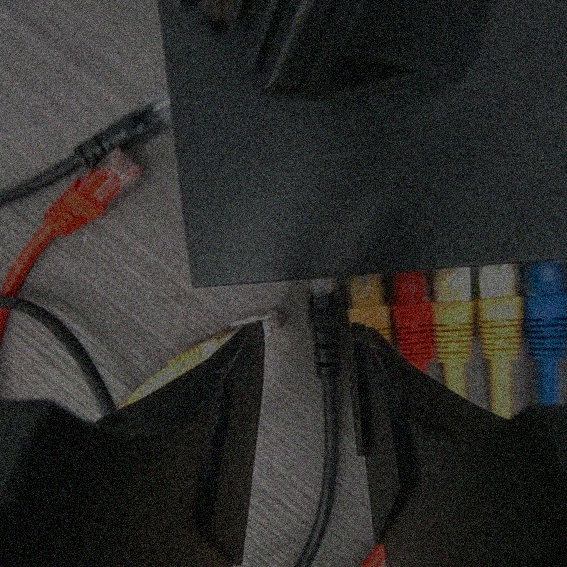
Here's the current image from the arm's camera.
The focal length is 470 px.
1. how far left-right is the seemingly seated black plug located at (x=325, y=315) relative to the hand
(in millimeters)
6 mm to the right
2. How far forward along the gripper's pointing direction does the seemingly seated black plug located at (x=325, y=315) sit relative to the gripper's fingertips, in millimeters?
15 mm
